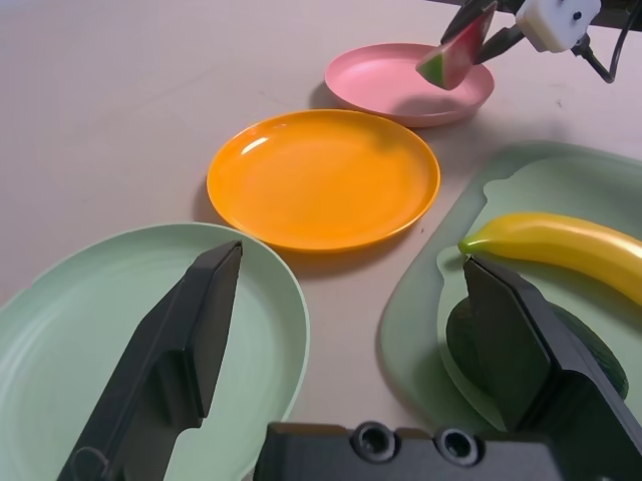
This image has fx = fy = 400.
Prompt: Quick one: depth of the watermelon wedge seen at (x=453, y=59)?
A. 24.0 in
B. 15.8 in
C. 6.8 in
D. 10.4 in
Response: B

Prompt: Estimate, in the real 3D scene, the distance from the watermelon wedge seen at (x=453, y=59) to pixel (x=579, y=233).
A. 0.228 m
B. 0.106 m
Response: A

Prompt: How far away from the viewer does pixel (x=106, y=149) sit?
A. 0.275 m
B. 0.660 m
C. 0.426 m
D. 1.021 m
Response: C

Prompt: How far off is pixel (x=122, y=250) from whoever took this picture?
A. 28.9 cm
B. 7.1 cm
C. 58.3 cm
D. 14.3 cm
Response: A

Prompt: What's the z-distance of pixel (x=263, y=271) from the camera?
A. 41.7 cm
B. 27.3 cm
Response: B

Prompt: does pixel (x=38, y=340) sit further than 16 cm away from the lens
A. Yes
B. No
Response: A

